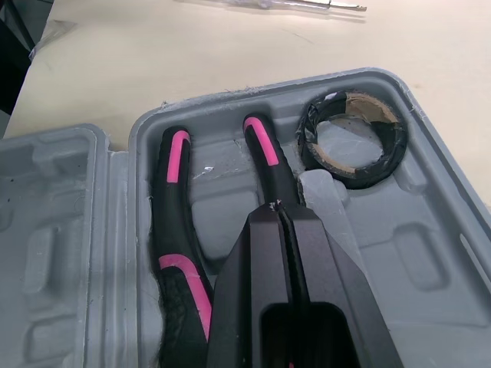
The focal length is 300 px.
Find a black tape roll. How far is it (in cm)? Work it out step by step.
Location: (350, 141)
Opposite edges: (303, 115), (399, 161)
Size in the image = sqrt((399 - 303)^2 + (161 - 115)^2) = 106 px
Physical size: about 4.4 cm
Depth = focal length * physical size / size in the image = 300 * 4.4 / 106 = 12.5 cm
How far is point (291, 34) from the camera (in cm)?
18.3
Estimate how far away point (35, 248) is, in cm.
11.8
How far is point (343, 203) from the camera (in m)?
0.116
